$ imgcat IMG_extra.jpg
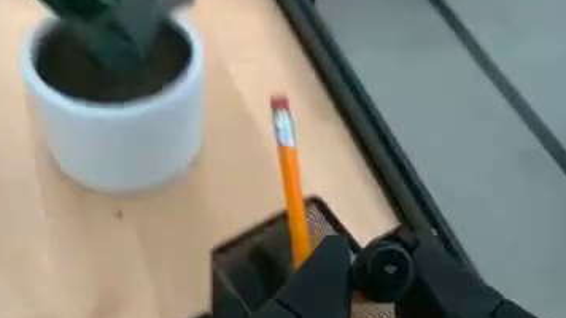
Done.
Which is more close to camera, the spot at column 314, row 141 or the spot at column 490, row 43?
the spot at column 314, row 141
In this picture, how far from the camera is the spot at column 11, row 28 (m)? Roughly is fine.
0.39 m
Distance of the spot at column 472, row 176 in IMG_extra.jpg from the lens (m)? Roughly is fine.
1.46 m
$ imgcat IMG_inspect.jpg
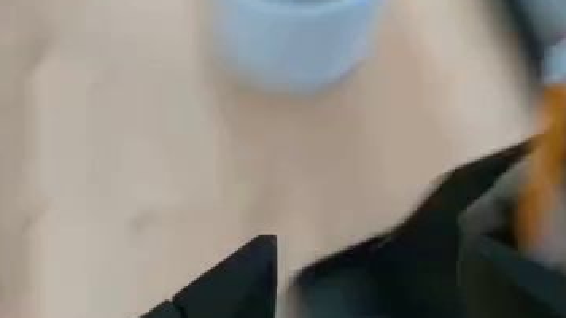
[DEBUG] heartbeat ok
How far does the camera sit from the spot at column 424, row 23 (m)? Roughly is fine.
0.35 m
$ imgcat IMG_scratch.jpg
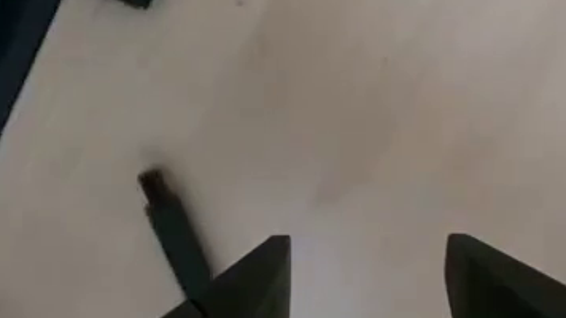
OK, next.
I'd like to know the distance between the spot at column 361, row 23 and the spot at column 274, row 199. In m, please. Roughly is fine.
0.06 m
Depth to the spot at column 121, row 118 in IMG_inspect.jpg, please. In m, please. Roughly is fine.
0.29 m
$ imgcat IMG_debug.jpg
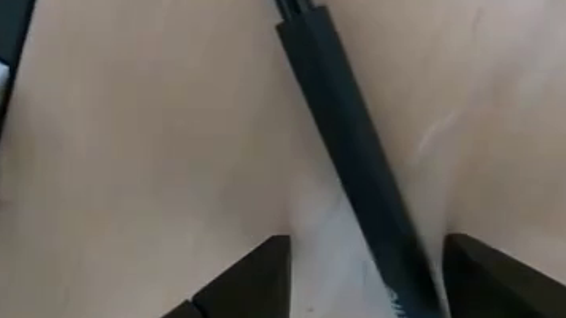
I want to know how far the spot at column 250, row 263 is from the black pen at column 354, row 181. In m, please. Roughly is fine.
0.03 m
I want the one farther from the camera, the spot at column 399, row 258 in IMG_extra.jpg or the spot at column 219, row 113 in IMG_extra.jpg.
the spot at column 219, row 113 in IMG_extra.jpg
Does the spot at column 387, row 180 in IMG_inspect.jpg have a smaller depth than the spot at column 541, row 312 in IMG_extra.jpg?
yes
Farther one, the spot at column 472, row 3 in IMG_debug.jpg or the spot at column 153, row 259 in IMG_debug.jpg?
the spot at column 153, row 259 in IMG_debug.jpg
